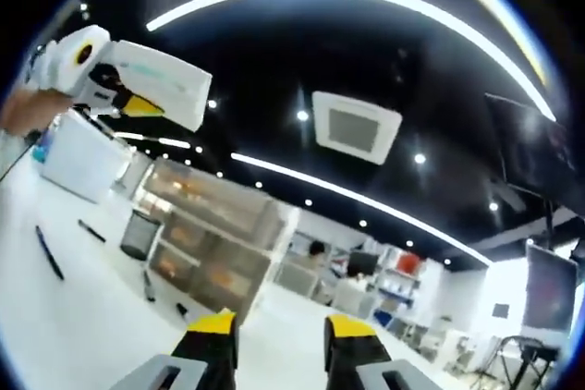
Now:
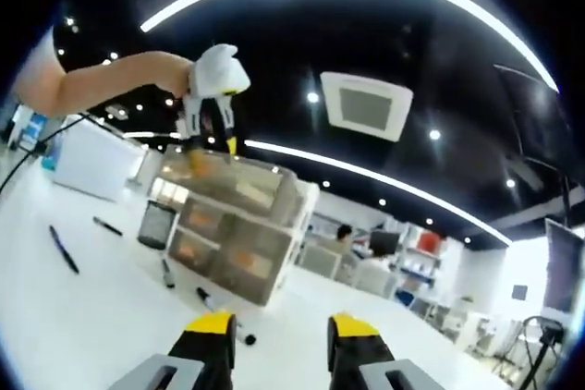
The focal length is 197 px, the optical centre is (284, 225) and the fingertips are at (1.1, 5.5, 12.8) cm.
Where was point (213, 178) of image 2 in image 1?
[197, 196]
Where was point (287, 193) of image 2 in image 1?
[269, 217]
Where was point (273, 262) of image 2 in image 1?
[251, 282]
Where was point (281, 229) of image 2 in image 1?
[261, 251]
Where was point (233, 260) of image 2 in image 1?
[212, 277]
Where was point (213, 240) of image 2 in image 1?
[193, 257]
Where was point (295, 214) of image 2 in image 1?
[275, 237]
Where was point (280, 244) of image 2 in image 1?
[259, 265]
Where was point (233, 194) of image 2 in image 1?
[215, 214]
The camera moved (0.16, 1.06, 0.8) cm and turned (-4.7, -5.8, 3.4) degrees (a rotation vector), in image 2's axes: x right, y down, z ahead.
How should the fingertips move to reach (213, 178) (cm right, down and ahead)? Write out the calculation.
Same point in image 1: (197, 196)
Lens distortion: small
Corrected for the turn = (197, 196) rotated by (4.7, 5.8, -3.4) degrees = (217, 185)
Disparity in y = 185 − 178 = 7 px, too small to triangulate
Depth ≈ 23.2 cm
Right of the camera ≈ -9.0 cm
Down from the camera ≈ -5.9 cm
Offset = (right, down, depth) − fingertips = (-9.0, -5.9, 23.2) − (1.1, 5.5, 12.8) = (-10.1, -11.4, 10.4) cm
Between the fingers? no
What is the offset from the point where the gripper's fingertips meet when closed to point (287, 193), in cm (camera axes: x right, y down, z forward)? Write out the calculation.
Same point in image 1: (269, 217)
Lens distortion: small
Corrected for the turn = (269, 217) rotated by (4.7, 5.8, -3.4) degrees = (288, 201)
Disparity in y = 201 − 193 = 8 px, too small to triangulate
Depth ≈ 22.8 cm
Right of the camera = (x − centre x) × depth / focal length = (287 − 284) × 22.8 / 197 = 0.3 cm
Down from the camera = (y − centre y) × depth / focal length = (193 − 225) × 22.8 / 197 = -3.7 cm
Offset = (right, down, depth) − fingertips = (0.3, -3.7, 22.8) − (1.1, 5.5, 12.8) = (-0.8, -9.2, 10.0) cm
Between the fingers? no
